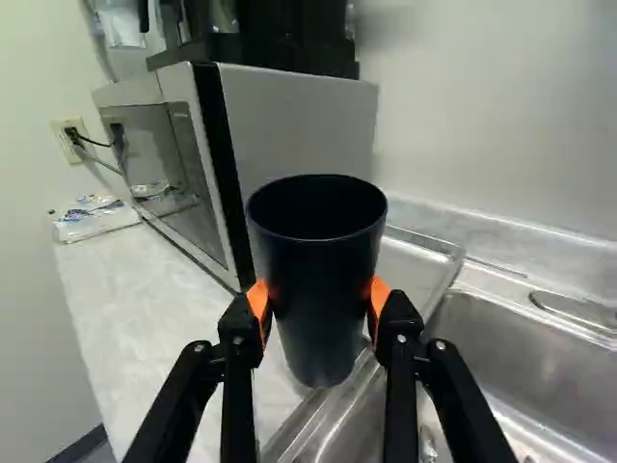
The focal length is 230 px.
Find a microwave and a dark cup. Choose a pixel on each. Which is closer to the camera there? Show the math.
Microwave: at (202, 134), depth ≈ 24.0 cm
Dark cup: at (318, 224), depth ≈ 17.7 cm
Comparison: 17.7 < 24.0
Answer: dark cup
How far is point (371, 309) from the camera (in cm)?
14.7
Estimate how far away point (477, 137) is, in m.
0.43
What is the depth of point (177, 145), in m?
0.29
